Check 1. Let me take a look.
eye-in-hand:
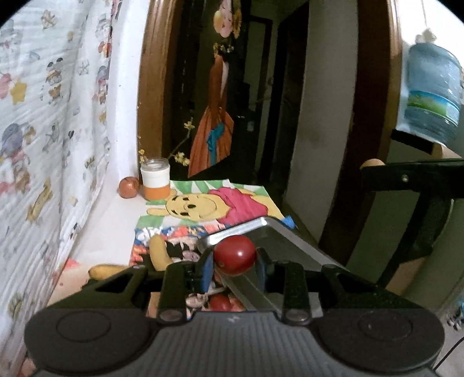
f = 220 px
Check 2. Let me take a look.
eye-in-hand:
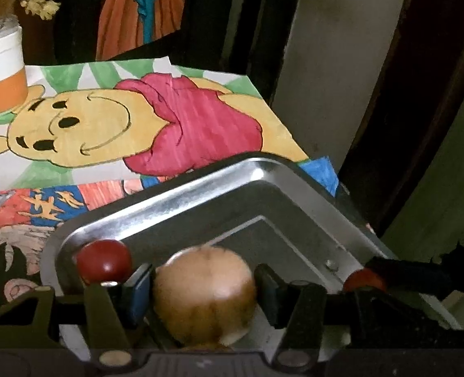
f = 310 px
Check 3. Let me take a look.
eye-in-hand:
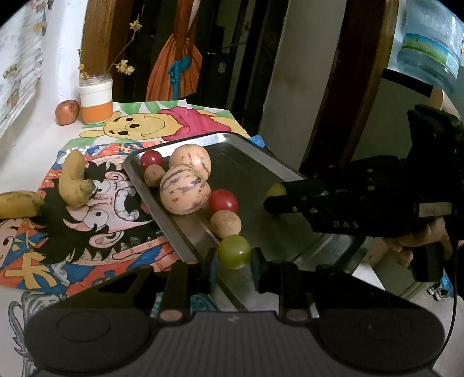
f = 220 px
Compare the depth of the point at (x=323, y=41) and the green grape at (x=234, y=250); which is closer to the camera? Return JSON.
{"value": "green grape at (x=234, y=250)"}
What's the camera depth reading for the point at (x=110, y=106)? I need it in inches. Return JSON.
{"value_in": 16.0}
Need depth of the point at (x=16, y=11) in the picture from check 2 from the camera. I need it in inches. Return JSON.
{"value_in": 11.6}
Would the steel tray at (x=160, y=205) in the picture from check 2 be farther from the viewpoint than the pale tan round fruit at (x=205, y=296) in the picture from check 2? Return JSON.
{"value": true}
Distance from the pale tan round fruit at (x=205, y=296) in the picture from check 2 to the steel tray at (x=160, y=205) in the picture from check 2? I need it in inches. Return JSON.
{"value_in": 3.9}
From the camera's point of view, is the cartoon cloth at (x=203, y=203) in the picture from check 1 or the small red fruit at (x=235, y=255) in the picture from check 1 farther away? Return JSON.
{"value": "cartoon cloth"}
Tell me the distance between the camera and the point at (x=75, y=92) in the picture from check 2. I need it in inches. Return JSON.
{"value_in": 12.8}
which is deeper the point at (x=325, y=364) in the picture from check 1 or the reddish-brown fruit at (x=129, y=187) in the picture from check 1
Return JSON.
{"value": "reddish-brown fruit at (x=129, y=187) in the picture from check 1"}
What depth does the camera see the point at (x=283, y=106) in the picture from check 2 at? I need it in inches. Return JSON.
{"value_in": 60.0}
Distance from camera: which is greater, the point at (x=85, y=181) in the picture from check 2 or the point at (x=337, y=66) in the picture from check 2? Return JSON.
{"value": "point at (x=337, y=66) in the picture from check 2"}
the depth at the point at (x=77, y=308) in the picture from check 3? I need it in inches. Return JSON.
{"value_in": 2.0}
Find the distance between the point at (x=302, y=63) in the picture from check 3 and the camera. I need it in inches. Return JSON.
{"value_in": 42.0}
